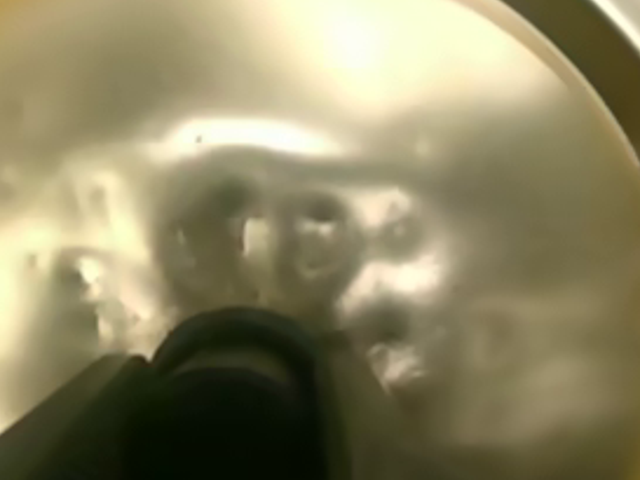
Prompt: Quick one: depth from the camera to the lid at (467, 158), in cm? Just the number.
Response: 14.7

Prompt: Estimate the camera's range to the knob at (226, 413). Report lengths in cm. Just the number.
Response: 11.3

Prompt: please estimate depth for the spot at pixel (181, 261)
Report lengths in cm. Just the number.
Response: 14.7

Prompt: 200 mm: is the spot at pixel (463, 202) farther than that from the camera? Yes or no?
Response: No.

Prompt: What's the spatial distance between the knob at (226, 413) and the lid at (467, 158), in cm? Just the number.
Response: 6.0

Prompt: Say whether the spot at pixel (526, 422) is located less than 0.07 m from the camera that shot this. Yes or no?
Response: No.

